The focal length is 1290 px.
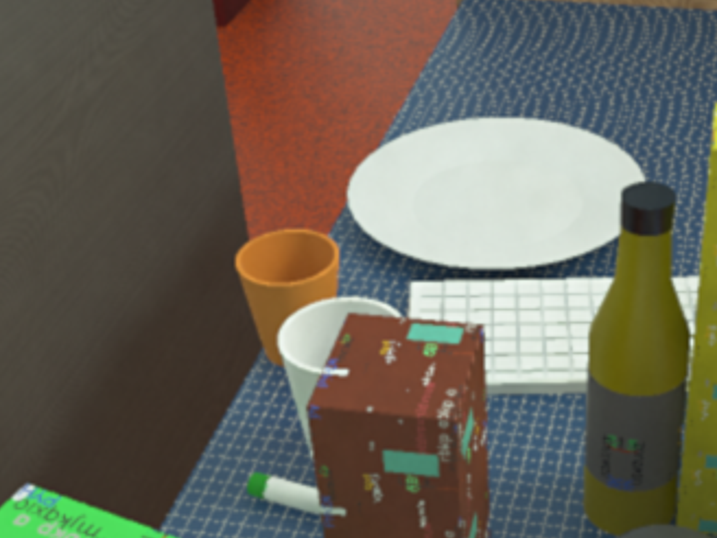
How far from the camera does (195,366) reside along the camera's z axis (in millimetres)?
1727

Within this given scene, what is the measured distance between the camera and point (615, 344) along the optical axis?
72.4cm

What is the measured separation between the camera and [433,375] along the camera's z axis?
0.625 metres

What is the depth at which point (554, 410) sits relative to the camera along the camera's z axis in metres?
0.905

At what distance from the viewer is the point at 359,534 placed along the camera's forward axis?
65.4 centimetres

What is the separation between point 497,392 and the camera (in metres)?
0.921

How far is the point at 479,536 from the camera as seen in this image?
700 mm
